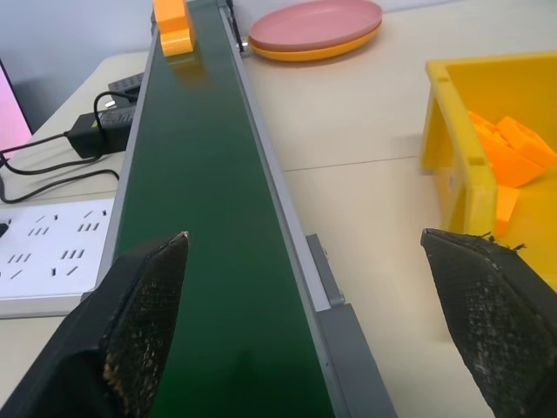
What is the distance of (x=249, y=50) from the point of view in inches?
20.53

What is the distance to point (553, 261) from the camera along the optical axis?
197 mm

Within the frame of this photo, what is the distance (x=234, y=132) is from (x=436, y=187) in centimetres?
15.6

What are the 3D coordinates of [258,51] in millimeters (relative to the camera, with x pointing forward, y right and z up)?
(493, -29, 229)

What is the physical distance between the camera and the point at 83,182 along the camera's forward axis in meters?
0.348

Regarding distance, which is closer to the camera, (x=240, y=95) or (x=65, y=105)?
(x=240, y=95)

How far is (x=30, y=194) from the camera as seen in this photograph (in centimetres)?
34.2

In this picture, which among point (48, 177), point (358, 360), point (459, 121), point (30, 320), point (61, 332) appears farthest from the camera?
point (48, 177)

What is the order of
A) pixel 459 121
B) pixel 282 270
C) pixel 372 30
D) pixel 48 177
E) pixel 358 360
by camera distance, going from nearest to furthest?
pixel 358 360, pixel 282 270, pixel 459 121, pixel 48 177, pixel 372 30

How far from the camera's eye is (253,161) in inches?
8.07

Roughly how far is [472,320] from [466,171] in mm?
102

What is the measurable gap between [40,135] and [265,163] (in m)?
0.406

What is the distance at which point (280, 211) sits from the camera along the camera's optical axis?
0.564 ft

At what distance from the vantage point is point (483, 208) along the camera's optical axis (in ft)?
0.504

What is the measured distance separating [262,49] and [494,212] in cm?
41.9

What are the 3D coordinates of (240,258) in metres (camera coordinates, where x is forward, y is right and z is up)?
(0.156, -0.017, -0.022)

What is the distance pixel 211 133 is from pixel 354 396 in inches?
7.19

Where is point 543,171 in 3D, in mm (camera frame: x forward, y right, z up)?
(230, 180, 27)

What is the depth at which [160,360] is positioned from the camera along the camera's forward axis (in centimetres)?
7.7

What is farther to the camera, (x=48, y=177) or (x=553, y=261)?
(x=48, y=177)

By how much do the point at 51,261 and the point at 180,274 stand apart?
191 mm

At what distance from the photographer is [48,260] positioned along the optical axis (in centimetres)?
23.5

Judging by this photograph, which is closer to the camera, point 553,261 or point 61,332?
point 61,332
